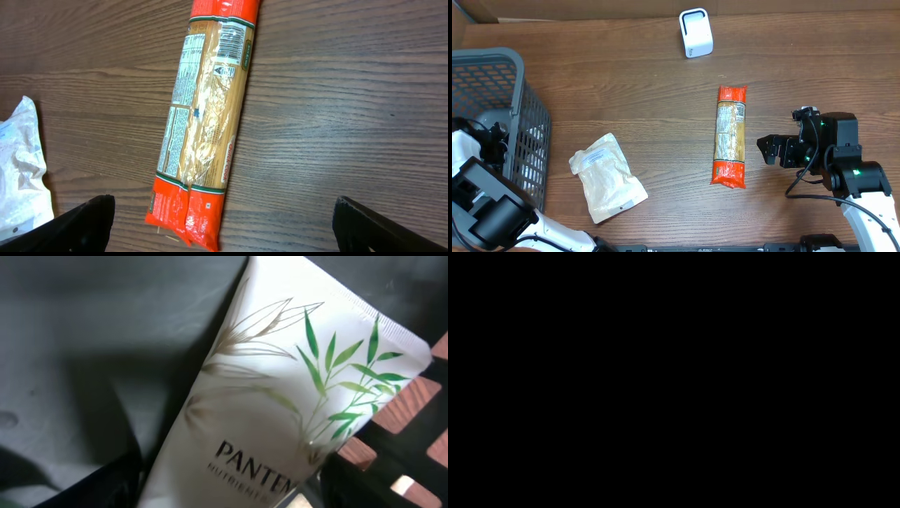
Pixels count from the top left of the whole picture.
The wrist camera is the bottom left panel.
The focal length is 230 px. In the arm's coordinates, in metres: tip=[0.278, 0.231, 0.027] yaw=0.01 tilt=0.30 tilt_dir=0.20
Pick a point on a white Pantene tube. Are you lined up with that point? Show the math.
White Pantene tube: pixel (280, 402)
Spot straight below the gripper: (222, 463)
Offset right in the picture ≈ 0.018 m
Offset up in the picture ≈ 0.031 m
Picture right, in the arm's axes = (cos(yaw), sin(yaw)) = (cos(0.01), sin(0.01)) = (1.000, 0.010)
Picture up, in the arm's axes = (-sin(yaw), cos(yaw)) = (-0.010, 1.000)
Move = offset right · picture right + offset up · picture up = 0.018 · (1.000, 0.010) + 0.031 · (-0.010, 1.000) = (0.018, 0.031) m
New position = tip + move = (0.278, 0.231) + (0.018, 0.031) = (0.296, 0.262) m
Length of the move = √(0.018² + 0.031²) = 0.036 m
Lined up (within 0.02 m)? 0.036 ≥ 0.02, so no
